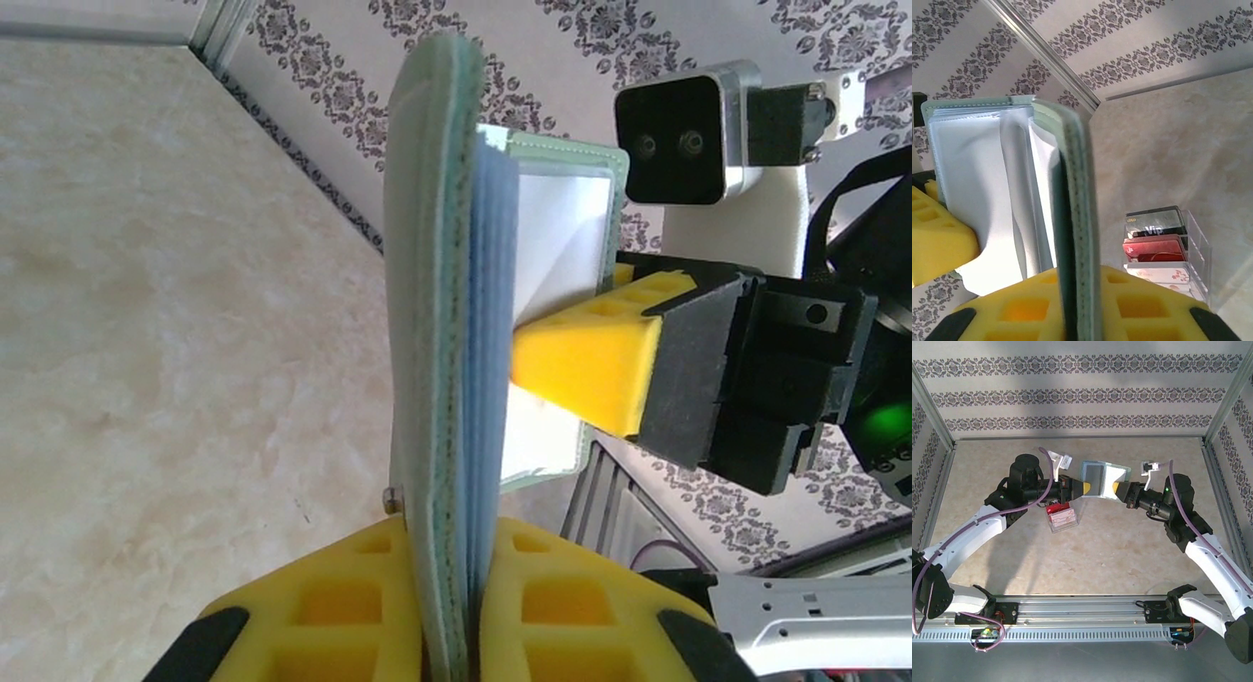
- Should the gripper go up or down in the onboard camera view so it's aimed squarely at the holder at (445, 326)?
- Up.
